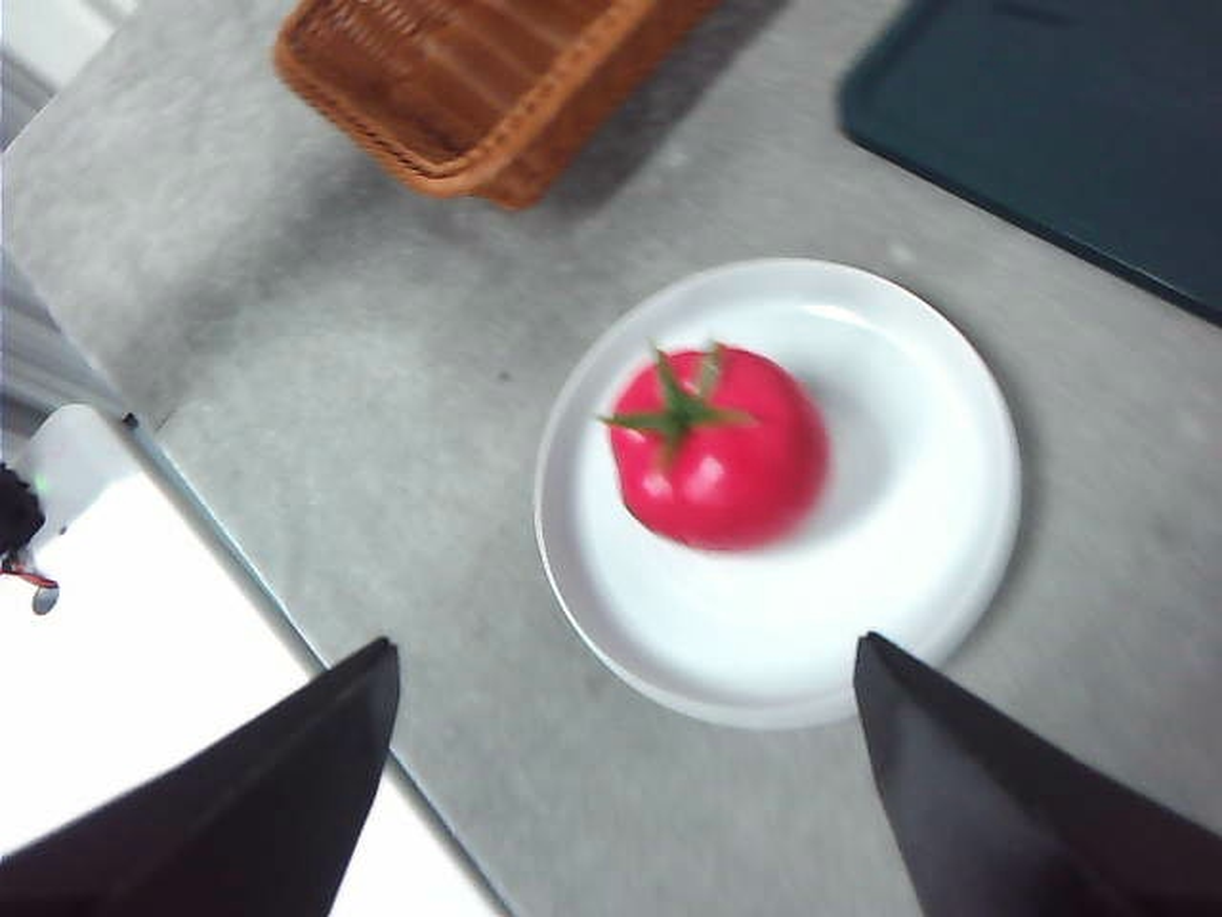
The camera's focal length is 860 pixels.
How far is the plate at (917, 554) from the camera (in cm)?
32.5
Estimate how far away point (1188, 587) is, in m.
0.286
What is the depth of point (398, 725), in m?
0.370
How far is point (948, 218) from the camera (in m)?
0.362
